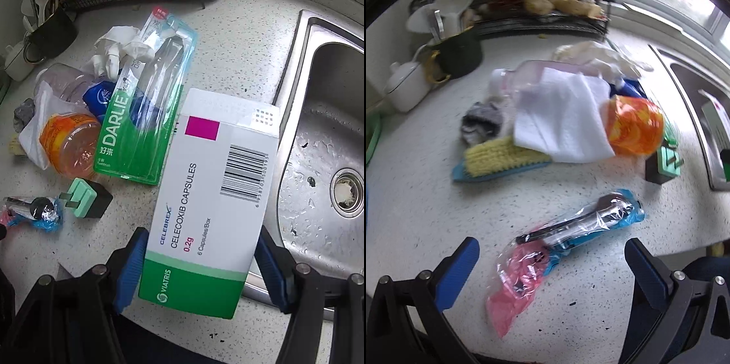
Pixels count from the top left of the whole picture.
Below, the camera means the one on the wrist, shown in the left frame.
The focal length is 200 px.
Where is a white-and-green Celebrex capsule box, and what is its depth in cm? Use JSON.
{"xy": [213, 204], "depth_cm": 10.0}
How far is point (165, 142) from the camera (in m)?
0.18
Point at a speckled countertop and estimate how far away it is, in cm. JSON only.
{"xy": [249, 47], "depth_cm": 20.3}
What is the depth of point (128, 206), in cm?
18.2
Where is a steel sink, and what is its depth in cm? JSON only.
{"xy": [363, 119], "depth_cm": 32.0}
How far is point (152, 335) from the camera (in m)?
0.15
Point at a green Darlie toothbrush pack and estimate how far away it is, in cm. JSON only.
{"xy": [141, 109], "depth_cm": 17.4}
